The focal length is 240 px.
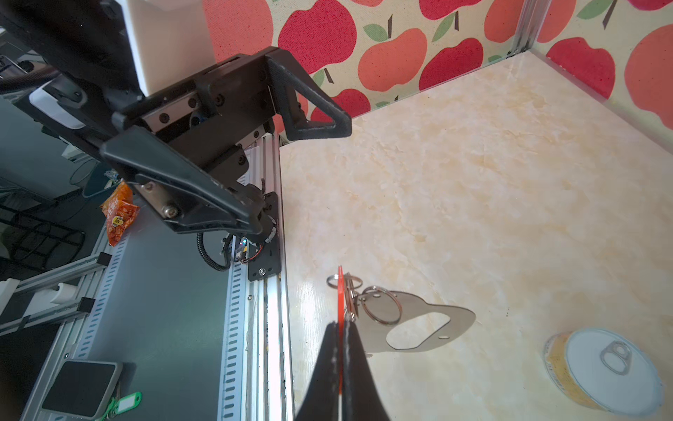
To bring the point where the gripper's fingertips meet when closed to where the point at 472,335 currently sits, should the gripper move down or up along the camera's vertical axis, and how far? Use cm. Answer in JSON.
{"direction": "down", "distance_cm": 13.5}

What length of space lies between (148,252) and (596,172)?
3.225 feet

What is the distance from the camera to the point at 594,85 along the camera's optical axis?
1.688 feet

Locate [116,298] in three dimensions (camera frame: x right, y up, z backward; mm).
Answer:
(-533, -219, -562)

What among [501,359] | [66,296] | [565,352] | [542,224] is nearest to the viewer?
[565,352]

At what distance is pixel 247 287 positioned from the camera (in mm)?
483

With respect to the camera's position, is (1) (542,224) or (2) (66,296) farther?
(2) (66,296)

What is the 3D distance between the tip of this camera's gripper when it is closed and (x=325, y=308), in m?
0.353

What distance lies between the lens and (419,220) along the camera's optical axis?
457 mm

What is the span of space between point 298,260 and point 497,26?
0.744 metres

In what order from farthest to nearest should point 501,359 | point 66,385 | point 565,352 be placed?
point 66,385
point 501,359
point 565,352

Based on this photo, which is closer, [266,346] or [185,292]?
[266,346]

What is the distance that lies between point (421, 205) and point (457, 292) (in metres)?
0.162

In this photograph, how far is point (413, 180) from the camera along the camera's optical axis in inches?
19.91

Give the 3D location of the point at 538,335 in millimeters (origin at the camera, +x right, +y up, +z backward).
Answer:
(274, -175, -326)

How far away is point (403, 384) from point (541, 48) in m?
0.799

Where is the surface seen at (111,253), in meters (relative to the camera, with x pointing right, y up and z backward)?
(-0.631, -0.136, -0.649)

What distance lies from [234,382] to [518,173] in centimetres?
62.3

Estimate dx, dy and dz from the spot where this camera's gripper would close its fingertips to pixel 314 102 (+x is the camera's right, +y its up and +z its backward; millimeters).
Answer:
(-17, 116, -75)

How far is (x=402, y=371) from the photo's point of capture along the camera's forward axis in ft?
1.137

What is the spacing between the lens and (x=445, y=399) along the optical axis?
319mm

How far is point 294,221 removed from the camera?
0.537m

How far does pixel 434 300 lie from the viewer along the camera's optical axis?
0.382 metres

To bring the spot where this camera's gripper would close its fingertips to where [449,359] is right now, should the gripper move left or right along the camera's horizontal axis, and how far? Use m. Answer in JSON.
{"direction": "right", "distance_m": 0.159}

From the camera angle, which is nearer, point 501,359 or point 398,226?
point 501,359

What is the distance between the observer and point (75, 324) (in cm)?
55.9

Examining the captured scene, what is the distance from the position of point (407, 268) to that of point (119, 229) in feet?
2.524
